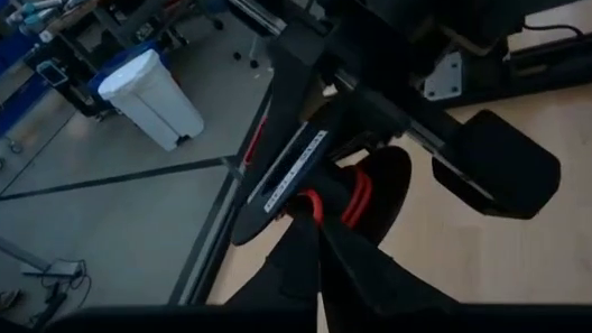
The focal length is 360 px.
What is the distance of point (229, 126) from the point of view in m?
2.469

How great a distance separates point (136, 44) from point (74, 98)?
976mm

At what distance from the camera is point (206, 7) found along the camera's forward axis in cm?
283.3

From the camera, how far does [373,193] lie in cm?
17.3

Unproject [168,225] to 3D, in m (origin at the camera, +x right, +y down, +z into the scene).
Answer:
(-0.725, 0.338, 2.045)

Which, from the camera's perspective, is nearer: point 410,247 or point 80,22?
point 410,247

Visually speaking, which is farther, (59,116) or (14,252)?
(59,116)

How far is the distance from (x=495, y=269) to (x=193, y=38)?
14.497ft

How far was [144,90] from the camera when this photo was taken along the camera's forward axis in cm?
228.0

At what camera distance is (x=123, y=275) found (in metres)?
1.935

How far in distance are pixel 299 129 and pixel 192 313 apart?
138 mm

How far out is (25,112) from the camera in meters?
4.435

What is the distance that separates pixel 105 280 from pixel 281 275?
226.9 centimetres

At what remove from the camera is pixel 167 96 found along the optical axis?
2.385m

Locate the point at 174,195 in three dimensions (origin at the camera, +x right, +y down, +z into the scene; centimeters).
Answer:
(-75.3, 18.0, 222.5)

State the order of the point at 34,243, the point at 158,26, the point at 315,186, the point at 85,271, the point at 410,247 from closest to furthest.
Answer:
the point at 315,186
the point at 410,247
the point at 85,271
the point at 34,243
the point at 158,26

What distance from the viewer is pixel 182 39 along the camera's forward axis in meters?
4.003

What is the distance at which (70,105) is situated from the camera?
178.14 inches

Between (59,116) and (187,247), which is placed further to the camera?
(59,116)

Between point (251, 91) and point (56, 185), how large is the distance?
7.027 ft

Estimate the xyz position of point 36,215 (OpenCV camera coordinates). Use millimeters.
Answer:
(-2240, 426, 3059)

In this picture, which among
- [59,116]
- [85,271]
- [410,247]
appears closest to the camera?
[410,247]

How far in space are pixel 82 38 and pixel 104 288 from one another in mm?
2441
